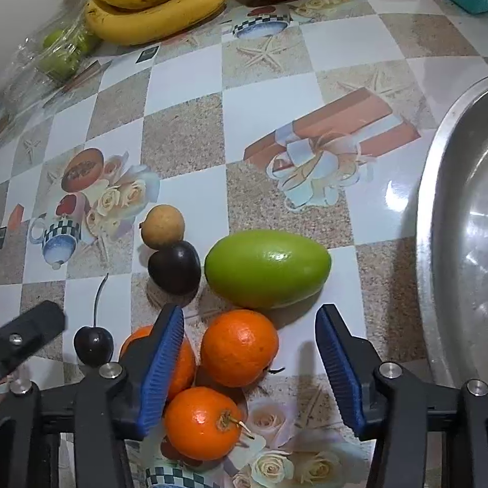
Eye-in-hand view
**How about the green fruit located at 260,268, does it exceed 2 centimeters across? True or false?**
true

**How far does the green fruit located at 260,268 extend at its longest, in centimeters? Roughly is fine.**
6 centimeters

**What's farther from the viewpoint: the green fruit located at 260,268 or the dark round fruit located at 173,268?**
the dark round fruit

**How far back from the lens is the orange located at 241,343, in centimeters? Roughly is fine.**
12 centimeters

